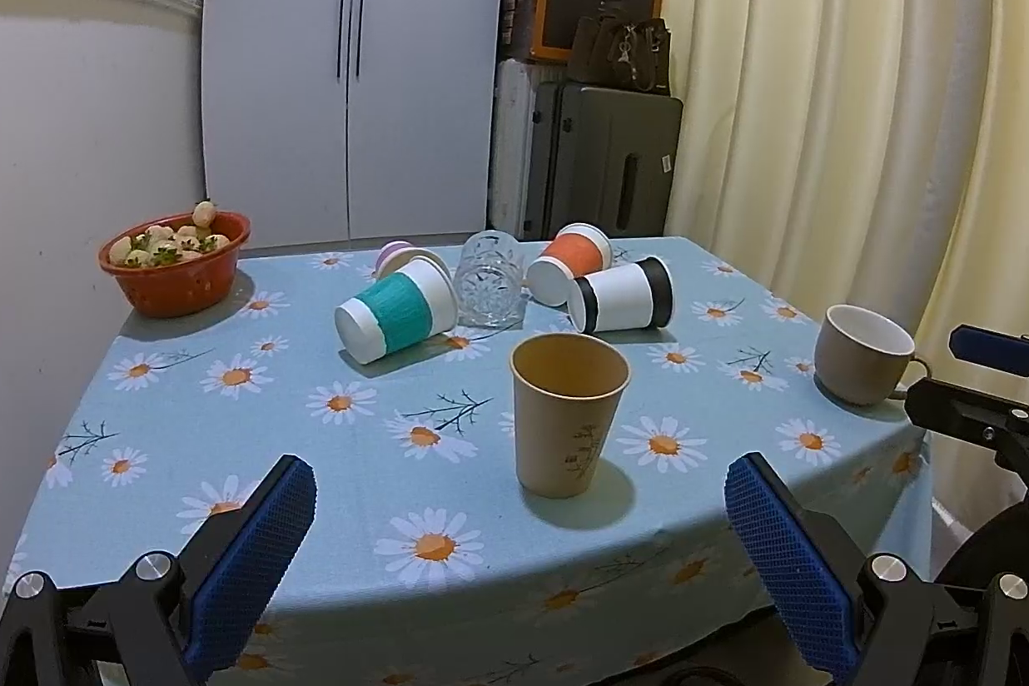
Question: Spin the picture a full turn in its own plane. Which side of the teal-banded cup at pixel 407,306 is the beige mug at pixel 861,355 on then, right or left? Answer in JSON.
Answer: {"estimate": "right"}

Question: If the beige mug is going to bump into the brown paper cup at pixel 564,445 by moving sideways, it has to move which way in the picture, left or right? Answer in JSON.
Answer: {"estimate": "left"}

